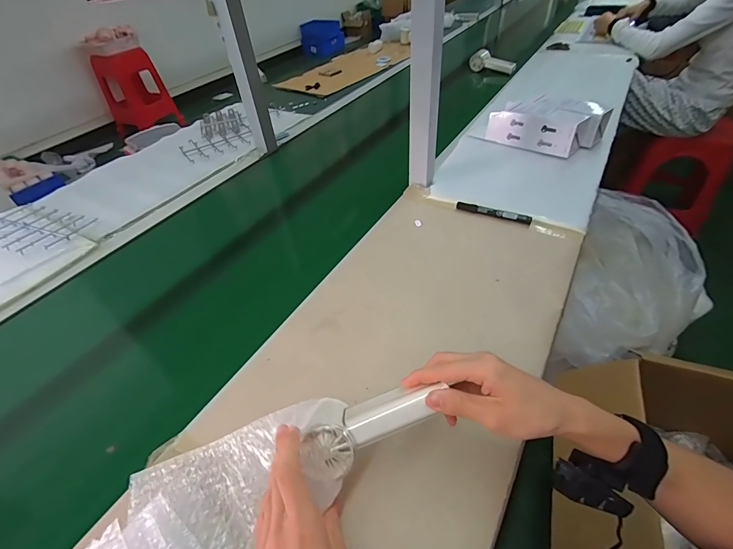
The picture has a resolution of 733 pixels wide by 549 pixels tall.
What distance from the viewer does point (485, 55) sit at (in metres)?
1.222

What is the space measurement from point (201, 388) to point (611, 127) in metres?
1.018

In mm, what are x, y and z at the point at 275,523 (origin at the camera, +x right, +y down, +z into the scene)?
(-69, 188, 273)

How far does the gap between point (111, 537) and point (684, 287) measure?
3.806 feet

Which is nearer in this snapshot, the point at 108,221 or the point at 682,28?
the point at 108,221

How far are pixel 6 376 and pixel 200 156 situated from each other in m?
0.595

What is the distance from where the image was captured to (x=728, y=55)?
1220mm

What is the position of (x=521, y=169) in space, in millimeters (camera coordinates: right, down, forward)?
(317, -216, 739)

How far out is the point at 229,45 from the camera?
77.5 centimetres

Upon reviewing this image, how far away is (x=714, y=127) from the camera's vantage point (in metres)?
1.344

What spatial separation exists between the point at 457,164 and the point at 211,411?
2.233ft

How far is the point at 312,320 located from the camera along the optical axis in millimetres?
525

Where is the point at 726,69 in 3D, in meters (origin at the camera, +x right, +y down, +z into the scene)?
(1.233, -0.704, 1.238)

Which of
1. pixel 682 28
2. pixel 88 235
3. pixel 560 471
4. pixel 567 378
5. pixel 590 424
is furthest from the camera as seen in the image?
pixel 682 28

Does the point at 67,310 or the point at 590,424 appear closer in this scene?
the point at 590,424

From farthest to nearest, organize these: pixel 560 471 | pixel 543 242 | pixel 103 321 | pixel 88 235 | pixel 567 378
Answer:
1. pixel 567 378
2. pixel 103 321
3. pixel 88 235
4. pixel 543 242
5. pixel 560 471

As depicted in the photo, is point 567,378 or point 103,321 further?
point 567,378

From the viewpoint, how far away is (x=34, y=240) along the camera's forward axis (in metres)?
0.680

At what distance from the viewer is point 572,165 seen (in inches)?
28.97

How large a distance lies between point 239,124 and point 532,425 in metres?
1.057

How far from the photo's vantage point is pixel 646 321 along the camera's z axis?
904 mm

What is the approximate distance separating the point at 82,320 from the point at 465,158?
2.879ft

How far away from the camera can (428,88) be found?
2.019 ft
